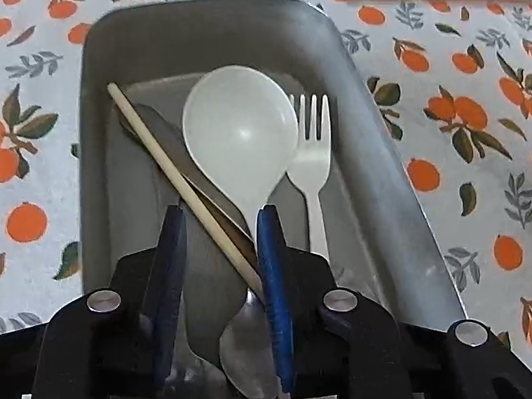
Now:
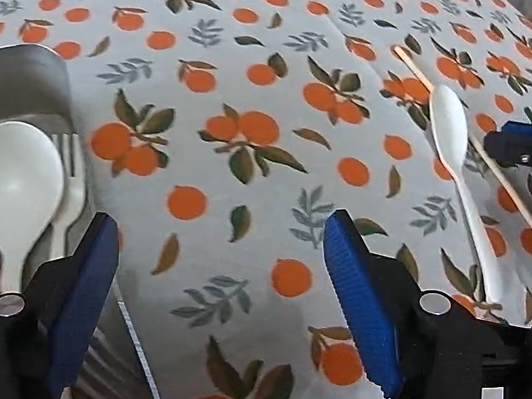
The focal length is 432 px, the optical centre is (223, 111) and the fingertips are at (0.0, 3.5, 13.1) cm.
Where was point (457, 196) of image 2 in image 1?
out of view
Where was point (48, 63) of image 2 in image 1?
[309, 19]
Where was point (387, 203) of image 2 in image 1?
out of view
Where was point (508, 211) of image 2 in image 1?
out of view
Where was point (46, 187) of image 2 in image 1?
[282, 142]
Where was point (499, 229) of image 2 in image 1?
out of view
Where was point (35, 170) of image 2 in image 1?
[271, 122]
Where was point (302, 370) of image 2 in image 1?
[516, 337]
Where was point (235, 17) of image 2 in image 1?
[430, 4]
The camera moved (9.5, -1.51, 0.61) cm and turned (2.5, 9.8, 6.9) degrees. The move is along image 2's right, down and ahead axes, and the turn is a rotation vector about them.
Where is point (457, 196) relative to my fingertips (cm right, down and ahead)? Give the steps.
In image 1: out of view, so can't triangulate
Depth by eye ≈ 24.5 cm
Right of the camera ≈ 15.1 cm
Down from the camera ≈ 5.4 cm
From the fingertips = (right, down, depth) − fingertips = (15.1, 5.4, 24.5) − (0.0, 3.5, 13.1) = (15.1, 1.9, 11.4) cm
Between the fingers? no
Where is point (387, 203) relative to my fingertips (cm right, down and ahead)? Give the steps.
In image 1: out of view, so can't triangulate
Depth by eye ≈ 23.8 cm
Right of the camera ≈ 9.7 cm
Down from the camera ≈ 5.4 cm
From the fingertips = (right, down, depth) − fingertips = (9.7, 5.4, 23.8) − (0.0, 3.5, 13.1) = (9.7, 1.9, 10.7) cm
Between the fingers? no
